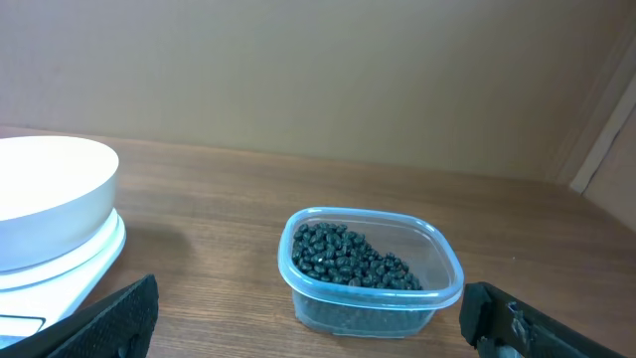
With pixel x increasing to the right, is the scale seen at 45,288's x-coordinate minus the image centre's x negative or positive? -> Negative
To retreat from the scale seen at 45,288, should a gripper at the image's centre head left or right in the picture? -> Right
